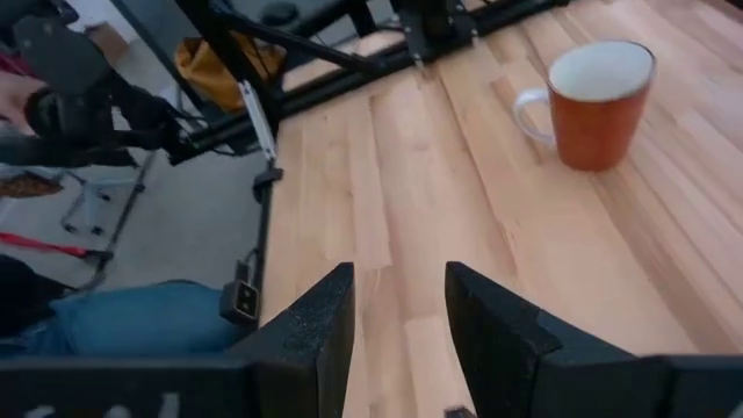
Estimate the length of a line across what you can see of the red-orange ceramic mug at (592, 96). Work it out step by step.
Actual size: about 11.4 cm
Endpoints: (556, 60), (632, 136)
Apparent size = sqrt((632 - 556)^2 + (136 - 60)^2) = 107 px
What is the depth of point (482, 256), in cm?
43.5
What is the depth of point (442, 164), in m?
0.542
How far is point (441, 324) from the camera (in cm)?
40.7
